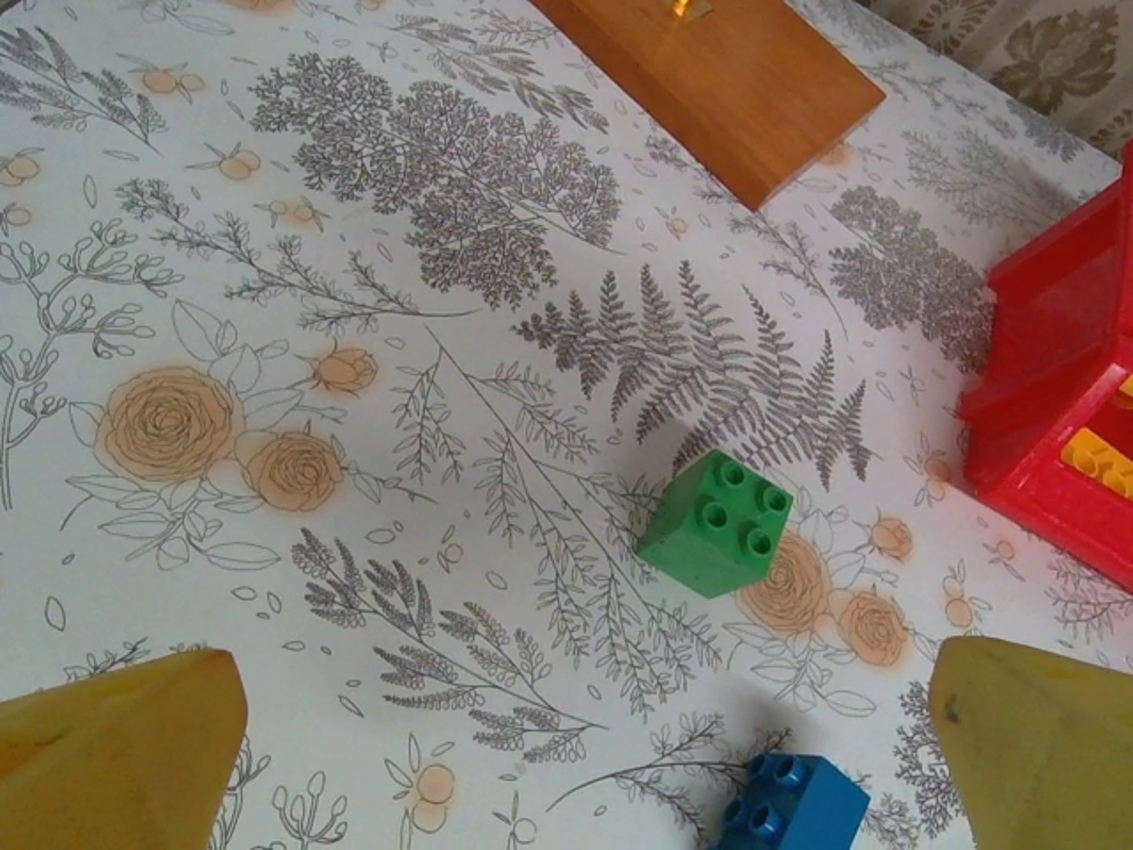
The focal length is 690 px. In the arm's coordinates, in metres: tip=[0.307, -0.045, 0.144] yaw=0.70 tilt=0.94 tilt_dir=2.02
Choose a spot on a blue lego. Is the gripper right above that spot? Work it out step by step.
Blue lego: pixel (792, 806)
Where the gripper would land: (444, 723)
Gap right in the image: about 0.096 m
Gap up in the image: about -0.022 m
Image right, in the arm's axes = (cos(yaw), sin(yaw)) = (cos(0.70), sin(0.70)) = (0.765, 0.644)
Image up, in the arm's axes = (-sin(yaw), cos(yaw)) = (-0.644, 0.765)
Move = gap right * image right + gap up * image up = 0.096 * (0.765, 0.644) + (-0.022) * (-0.644, 0.765) = (0.088, 0.045) m
Goal = tip + move = (0.307, -0.045) + (0.088, 0.045) = (0.395, 0.000) m
Distance to move = sqrt(0.088^2 + 0.045^2) = 0.099 m
Lined up (within 0.02 m)? 0.099 >= 0.02, so no
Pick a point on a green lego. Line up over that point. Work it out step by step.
Green lego: pixel (716, 523)
Where the gripper would land: (444, 723)
Gap right in the image: about 0.073 m
Gap up in the image: about 0.056 m
Image right, in the arm's axes = (cos(yaw), sin(yaw)) = (cos(0.70), sin(0.70)) = (0.765, 0.644)
Image up, in the arm's axes = (-sin(yaw), cos(yaw)) = (-0.644, 0.765)
Move = gap right * image right + gap up * image up = 0.073 * (0.765, 0.644) + 0.056 * (-0.644, 0.765) = (0.020, 0.090) m
Goal = tip + move = (0.307, -0.045) + (0.020, 0.090) = (0.327, 0.045) m
Distance to move = sqrt(0.020^2 + 0.090^2) = 0.092 m
Lined up before the move (within 0.02 m)? 0.092 >= 0.02, so no
